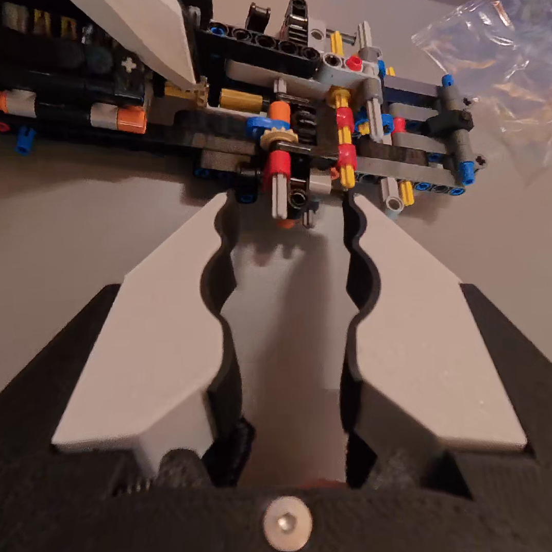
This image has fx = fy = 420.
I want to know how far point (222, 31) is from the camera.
5.2 in

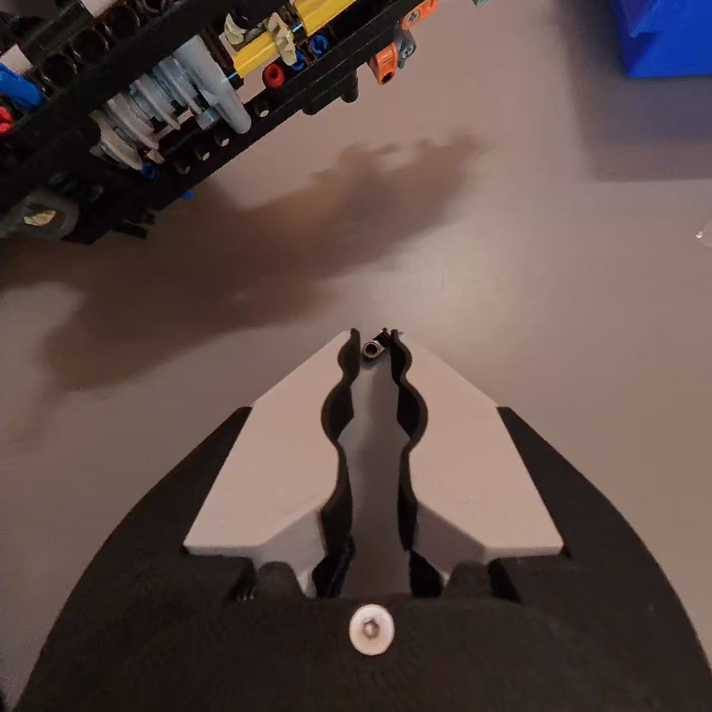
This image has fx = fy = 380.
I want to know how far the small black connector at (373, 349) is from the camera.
6.4 in

